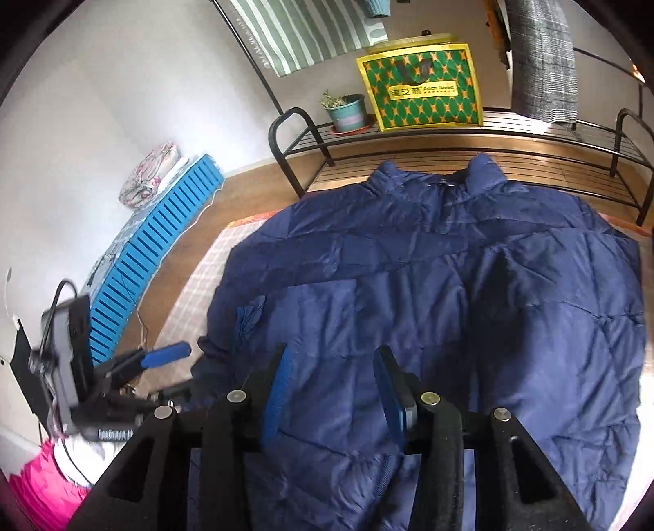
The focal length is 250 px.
Prompt: Compute the depth of the spot at pixel (450, 215) in camera coordinates. [centimetres]
Response: about 26.9 cm

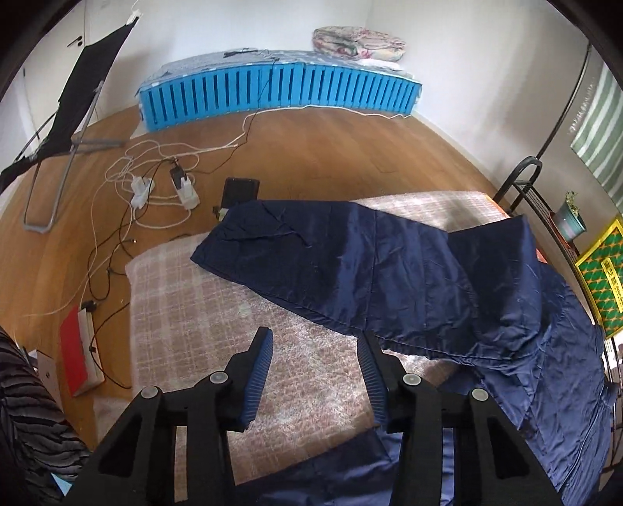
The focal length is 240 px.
Prompt: Compute the depth of the spot at pixel (263, 106) in camera coordinates. [centimetres]
Response: about 109.1 cm

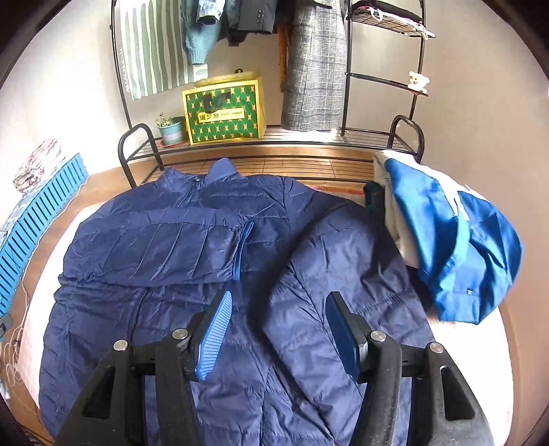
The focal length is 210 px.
Prompt: Compute the depth of the spot at pixel (269, 347) in camera coordinates. [centimetres]
Response: about 20.3 cm

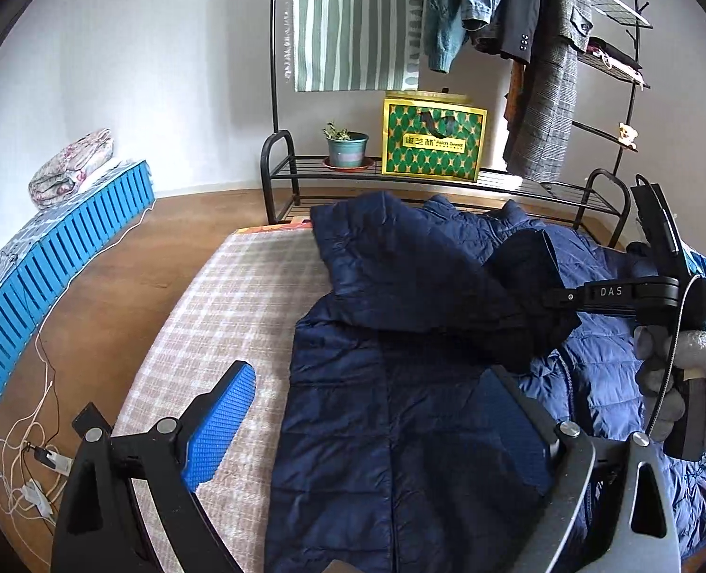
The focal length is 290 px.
Prompt: Compute the depth of the spot at pixel (146, 270) in camera coordinates. [centimetres]
Response: about 97.5 cm

